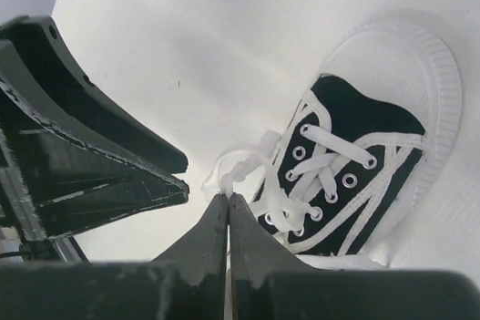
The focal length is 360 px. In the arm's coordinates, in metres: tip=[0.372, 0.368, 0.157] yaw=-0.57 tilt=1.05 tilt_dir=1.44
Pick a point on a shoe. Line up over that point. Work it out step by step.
Shoe: pixel (362, 151)
Spot straight below the gripper: (303, 192)
Offset right in the picture ≈ 0.028 m
Offset up in the picture ≈ 0.024 m
Picture right, in the arm's axes = (cos(yaw), sin(yaw)) = (cos(-0.57), sin(-0.57)) = (0.842, -0.540)
Picture up, in the arm's axes = (-sin(yaw), cos(yaw)) = (0.540, 0.842)
Move = offset right × picture right + offset up × picture up = 0.028 × (0.842, -0.540) + 0.024 × (0.540, 0.842) = (0.037, 0.005) m
Target = tip + move = (0.372, 0.368) + (0.037, 0.005) = (0.409, 0.373) m
Length of the move = √(0.037² + 0.005²) = 0.037 m
Lined up before moving (within 0.02 m)? 0.037 ≥ 0.02, so no
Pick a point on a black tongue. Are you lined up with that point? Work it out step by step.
Black tongue: pixel (357, 115)
Spot straight below the gripper: (303, 192)
Offset right in the picture ≈ 0.024 m
Offset up in the picture ≈ 0.046 m
Picture right, in the arm's axes = (cos(yaw), sin(yaw)) = (cos(-0.57), sin(-0.57)) = (0.842, -0.540)
Picture up, in the arm's axes = (-sin(yaw), cos(yaw)) = (0.540, 0.842)
Move = offset right × picture right + offset up × picture up = 0.024 × (0.842, -0.540) + 0.046 × (0.540, 0.842) = (0.045, 0.026) m
Target = tip + move = (0.372, 0.368) + (0.045, 0.026) = (0.417, 0.394) m
Length of the move = √(0.045² + 0.026²) = 0.052 m
Lined up (within 0.02 m)? 0.052 ≥ 0.02, so no
